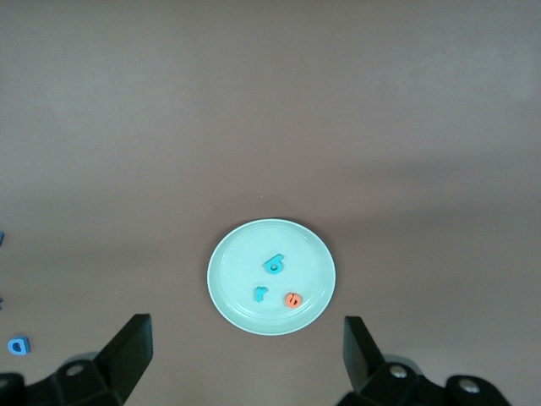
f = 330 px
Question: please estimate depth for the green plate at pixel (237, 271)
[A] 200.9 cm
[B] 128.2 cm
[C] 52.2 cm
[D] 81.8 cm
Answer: C

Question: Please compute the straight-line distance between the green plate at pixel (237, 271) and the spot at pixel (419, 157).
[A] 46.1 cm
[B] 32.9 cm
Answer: B

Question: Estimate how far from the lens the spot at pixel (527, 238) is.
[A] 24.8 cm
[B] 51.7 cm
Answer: B

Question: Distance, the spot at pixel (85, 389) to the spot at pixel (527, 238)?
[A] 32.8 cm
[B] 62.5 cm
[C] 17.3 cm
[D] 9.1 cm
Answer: B

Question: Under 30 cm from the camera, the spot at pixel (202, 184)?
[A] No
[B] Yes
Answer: A

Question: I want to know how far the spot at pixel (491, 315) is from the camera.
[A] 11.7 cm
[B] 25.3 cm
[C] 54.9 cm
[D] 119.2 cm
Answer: C

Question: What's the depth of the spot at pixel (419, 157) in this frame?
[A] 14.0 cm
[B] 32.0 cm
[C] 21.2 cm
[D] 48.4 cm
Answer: D

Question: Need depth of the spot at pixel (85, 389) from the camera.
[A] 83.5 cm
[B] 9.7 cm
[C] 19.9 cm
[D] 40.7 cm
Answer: B

